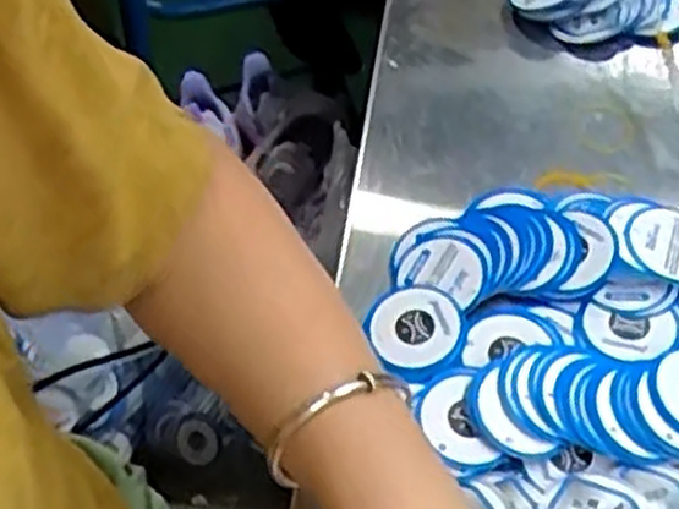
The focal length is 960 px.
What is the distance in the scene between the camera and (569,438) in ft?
1.423

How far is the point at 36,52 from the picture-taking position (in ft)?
0.954

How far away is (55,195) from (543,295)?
0.257 m

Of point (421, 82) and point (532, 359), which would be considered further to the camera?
point (421, 82)

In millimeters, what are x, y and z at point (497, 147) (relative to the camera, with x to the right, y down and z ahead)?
(92, -62, 556)

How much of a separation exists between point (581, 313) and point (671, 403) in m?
0.064

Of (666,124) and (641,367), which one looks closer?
(641,367)

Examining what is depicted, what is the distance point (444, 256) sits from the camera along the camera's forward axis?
0.492 m

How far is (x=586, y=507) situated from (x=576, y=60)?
0.986 feet

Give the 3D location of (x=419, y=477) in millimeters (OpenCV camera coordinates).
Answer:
(28, 79, 339)

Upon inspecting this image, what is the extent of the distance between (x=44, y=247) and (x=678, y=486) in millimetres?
286

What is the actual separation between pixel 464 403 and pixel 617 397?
0.071 m

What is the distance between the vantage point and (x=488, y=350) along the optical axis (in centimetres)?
46.8

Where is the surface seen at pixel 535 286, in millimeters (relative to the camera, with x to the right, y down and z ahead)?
(99, 16, 484)

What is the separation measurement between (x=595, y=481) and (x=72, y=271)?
24.3cm

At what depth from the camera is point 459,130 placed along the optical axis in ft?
1.863

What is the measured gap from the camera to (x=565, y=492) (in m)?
0.422

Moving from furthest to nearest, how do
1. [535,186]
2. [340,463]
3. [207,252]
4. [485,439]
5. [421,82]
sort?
[421,82], [535,186], [485,439], [207,252], [340,463]

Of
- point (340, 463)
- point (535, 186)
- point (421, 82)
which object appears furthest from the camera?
point (421, 82)

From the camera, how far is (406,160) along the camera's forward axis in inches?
21.99

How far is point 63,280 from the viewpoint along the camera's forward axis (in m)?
0.365

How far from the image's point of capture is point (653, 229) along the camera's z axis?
49.1 cm

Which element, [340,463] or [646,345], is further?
[646,345]
